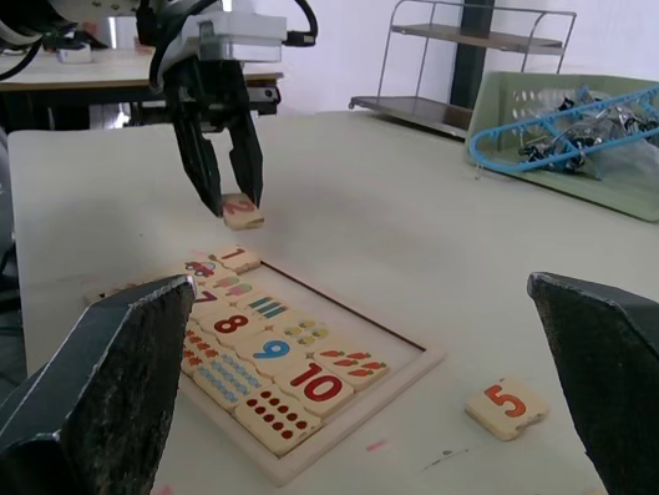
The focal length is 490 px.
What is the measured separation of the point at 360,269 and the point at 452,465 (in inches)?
7.14

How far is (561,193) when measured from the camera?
0.544 m

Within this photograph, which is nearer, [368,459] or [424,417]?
[368,459]

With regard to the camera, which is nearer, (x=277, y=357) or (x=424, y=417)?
(x=424, y=417)

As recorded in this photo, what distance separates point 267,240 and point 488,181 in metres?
0.301

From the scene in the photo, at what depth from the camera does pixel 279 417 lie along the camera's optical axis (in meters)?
0.227

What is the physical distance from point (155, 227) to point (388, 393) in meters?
0.273

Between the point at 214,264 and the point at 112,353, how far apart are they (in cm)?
29.9

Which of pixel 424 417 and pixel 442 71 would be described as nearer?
pixel 424 417

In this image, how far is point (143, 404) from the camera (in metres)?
0.074

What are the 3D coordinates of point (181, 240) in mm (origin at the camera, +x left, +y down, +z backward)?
(126, -6, -408)

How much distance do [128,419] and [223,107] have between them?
1.076ft

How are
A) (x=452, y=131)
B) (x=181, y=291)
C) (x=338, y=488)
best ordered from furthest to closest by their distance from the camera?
(x=452, y=131) > (x=338, y=488) > (x=181, y=291)

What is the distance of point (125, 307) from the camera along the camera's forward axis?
0.073m

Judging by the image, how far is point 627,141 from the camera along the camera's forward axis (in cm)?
57.7

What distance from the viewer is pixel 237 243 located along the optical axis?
405mm

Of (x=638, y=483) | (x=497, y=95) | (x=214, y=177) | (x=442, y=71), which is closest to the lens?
(x=638, y=483)

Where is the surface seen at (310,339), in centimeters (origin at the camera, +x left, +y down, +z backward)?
(1.1, 5.4, -28.4)

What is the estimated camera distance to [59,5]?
1.099 feet

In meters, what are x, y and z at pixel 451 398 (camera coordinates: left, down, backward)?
(-0.063, 0.078, -0.250)

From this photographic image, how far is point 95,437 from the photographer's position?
0.195ft

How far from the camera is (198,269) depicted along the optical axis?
35.3cm

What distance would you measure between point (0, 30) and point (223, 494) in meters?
0.360
